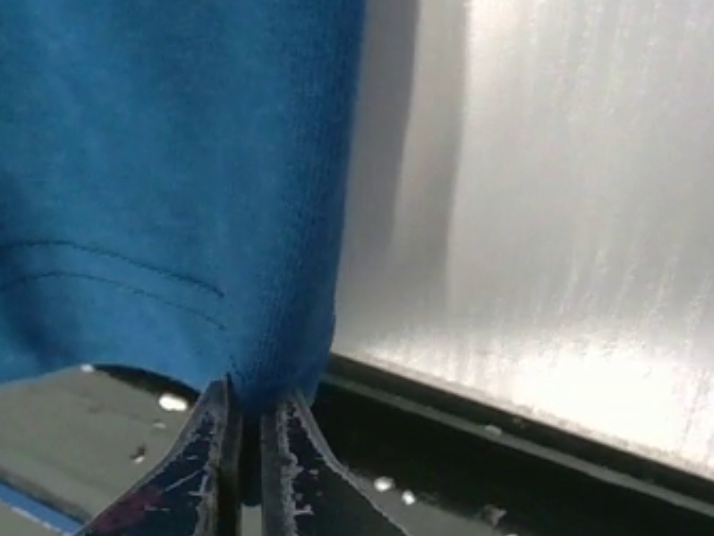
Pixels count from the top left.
Query: The point at [460, 388]: more than 200 millimetres from the lens or not? Format: JSON
Result: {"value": false}
Query: Find the depth of the point at [149, 400]. (Unit: millimeters) Format: JSON
Result: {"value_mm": 184}
Query: Could you work out the distance between the point at [37, 279] and the point at [460, 388]? (Unit: millimeters) Format: JSON
Result: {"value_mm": 74}
Query: Figure out whether the point at [536, 75] or the point at [37, 279] is nearer the camera. Format: JSON
Result: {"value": "point at [536, 75]"}
Query: Does the camera see the point at [141, 156] from a shorter distance than the point at [7, 498]? Format: JSON
Result: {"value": true}
